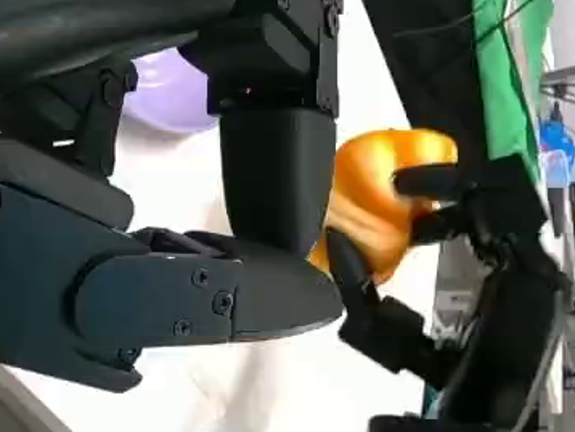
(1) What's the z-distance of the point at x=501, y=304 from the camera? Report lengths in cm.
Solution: 29.6 cm
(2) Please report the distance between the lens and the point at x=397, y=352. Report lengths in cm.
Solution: 33.0 cm
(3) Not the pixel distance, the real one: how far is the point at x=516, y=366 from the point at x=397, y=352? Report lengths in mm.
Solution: 66 mm
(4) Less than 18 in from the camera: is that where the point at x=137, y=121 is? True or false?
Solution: true
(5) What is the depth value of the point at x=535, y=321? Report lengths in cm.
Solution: 28.8 cm
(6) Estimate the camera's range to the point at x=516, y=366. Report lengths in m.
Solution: 0.280 m
